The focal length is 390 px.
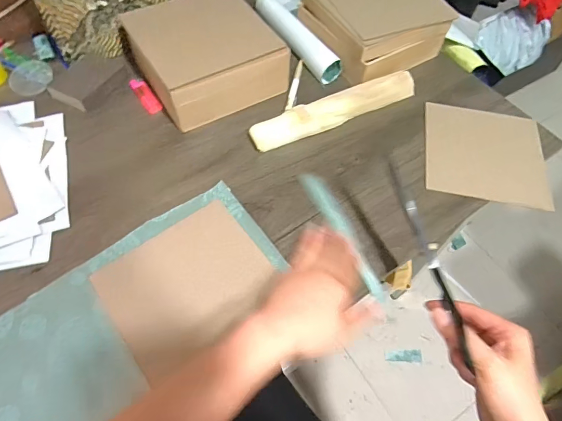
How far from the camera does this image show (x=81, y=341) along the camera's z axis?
0.425m

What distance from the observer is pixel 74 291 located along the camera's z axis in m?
0.452

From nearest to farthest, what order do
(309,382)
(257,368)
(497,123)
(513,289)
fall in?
(257,368)
(497,123)
(309,382)
(513,289)

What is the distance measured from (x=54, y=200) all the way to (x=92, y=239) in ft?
0.256

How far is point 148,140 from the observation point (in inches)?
22.87

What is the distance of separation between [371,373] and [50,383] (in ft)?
2.896

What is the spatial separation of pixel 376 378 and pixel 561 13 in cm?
147.4

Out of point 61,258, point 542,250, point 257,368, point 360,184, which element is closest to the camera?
point 257,368

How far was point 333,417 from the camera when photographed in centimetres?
103.4

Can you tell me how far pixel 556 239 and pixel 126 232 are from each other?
4.547 feet

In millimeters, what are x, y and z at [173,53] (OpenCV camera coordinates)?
(-171, -251, 623)

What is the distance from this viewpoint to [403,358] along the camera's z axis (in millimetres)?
1075

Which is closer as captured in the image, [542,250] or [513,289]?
[513,289]

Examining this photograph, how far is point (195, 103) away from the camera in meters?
0.558

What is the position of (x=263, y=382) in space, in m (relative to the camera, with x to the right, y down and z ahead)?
(-0.015, 0.151, 0.343)

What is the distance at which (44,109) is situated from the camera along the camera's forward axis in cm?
59.7

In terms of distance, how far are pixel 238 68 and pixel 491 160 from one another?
40.0 centimetres

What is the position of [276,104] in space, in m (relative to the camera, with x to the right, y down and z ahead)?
(-0.007, -0.170, 0.618)

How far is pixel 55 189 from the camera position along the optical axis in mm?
523

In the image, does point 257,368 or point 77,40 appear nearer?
point 257,368

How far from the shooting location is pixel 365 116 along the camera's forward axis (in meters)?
0.612

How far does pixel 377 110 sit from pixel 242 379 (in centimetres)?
45.8

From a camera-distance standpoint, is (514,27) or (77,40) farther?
(514,27)
